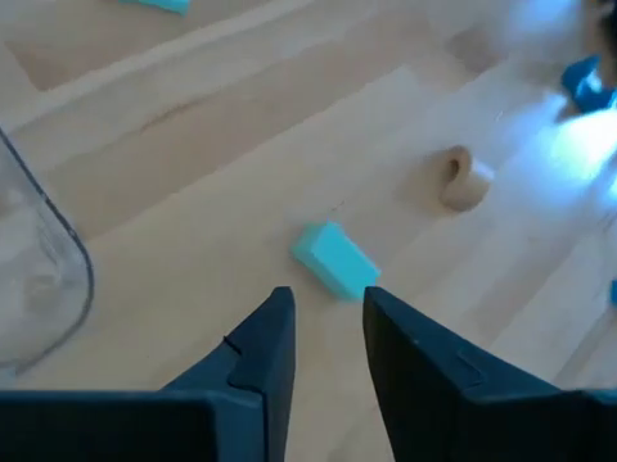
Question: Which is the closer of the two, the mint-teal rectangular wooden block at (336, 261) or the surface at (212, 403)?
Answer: The surface at (212, 403)

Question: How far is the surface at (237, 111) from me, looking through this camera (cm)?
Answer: Approximately 31.2 cm

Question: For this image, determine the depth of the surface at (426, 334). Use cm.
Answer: Approximately 7.8 cm

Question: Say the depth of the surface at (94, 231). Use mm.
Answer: Approximately 259 mm

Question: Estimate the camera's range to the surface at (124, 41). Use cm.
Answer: Approximately 27.6 cm

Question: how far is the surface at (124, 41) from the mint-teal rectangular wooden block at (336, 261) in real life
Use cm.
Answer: Approximately 21.4 cm

